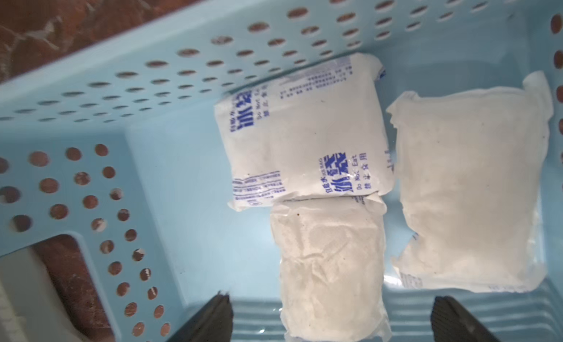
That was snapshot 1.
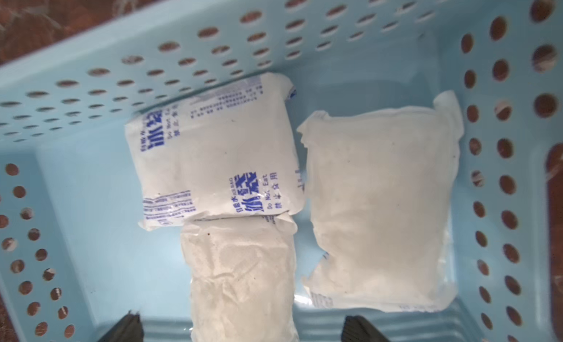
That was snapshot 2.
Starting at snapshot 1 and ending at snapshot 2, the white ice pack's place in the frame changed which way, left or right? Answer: Left
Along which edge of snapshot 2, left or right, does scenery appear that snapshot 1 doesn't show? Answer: Right
